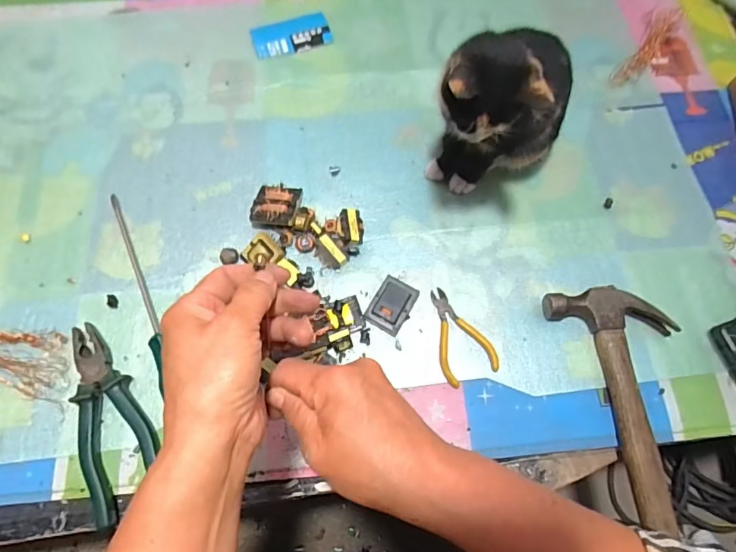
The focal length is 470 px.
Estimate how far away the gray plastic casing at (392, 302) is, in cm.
51.5
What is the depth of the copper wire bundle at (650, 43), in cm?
64.5
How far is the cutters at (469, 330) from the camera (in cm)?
50.5
